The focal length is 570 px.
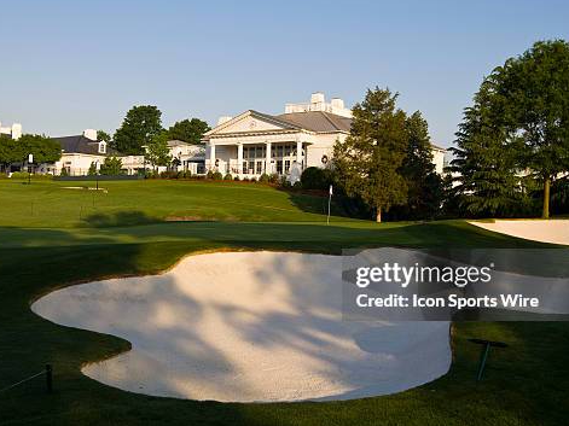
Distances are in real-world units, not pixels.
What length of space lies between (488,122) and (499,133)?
135 cm

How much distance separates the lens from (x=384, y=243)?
21769mm

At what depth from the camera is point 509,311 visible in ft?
42.6

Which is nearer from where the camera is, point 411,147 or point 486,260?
point 486,260

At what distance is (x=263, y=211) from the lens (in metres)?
46.0

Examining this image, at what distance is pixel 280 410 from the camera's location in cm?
691

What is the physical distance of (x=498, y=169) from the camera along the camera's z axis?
49071 mm

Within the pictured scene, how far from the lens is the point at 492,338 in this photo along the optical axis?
10402 millimetres

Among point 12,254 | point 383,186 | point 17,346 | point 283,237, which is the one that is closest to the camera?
point 17,346

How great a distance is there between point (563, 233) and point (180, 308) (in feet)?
85.0

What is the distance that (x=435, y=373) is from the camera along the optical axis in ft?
30.5

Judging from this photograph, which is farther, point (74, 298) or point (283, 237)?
point (283, 237)

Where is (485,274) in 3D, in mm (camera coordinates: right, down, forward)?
(5774, 1775, 16567)

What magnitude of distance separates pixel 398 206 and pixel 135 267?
43.7 meters

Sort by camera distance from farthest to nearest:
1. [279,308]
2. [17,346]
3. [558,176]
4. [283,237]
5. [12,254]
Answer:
[558,176], [283,237], [12,254], [279,308], [17,346]

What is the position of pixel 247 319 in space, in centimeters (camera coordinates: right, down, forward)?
(-91, 258, 1385)

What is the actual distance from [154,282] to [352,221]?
28.1 metres

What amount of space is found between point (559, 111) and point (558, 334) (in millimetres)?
40339

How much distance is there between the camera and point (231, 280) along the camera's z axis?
16.7m

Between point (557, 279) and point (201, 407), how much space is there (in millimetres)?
12104

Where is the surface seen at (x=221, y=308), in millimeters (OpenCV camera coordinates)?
(-1616, 2452, 14669)

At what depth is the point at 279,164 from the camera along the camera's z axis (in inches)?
3117
